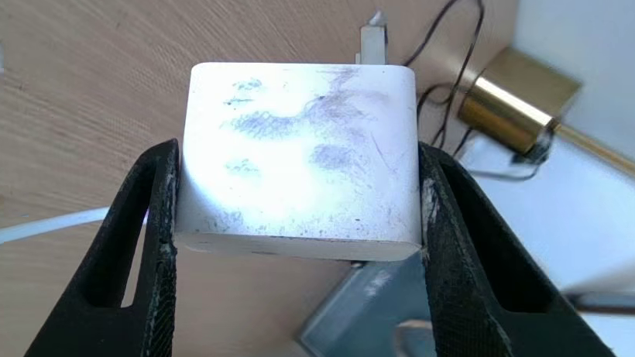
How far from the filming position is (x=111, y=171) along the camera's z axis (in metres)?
0.251

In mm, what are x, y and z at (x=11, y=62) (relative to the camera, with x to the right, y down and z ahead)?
(-115, -44, 176)

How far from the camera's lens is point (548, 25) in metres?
0.614

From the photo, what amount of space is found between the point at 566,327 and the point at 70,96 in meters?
0.199

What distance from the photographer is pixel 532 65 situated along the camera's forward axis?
694mm

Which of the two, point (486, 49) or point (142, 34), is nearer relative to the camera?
point (142, 34)

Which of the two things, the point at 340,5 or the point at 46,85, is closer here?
the point at 46,85

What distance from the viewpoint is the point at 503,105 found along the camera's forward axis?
2.199ft

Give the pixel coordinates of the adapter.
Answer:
[300,154]

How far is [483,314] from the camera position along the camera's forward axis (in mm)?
89

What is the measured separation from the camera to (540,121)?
2.145ft

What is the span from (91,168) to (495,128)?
56.9 centimetres

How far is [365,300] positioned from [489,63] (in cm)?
44.8

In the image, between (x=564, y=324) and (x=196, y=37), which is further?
(x=196, y=37)

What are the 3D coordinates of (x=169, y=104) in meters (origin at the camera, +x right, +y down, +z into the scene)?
(-0.079, -0.039, 0.259)

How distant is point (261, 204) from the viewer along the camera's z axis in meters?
0.118

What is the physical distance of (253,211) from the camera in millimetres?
117

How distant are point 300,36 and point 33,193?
0.187 metres
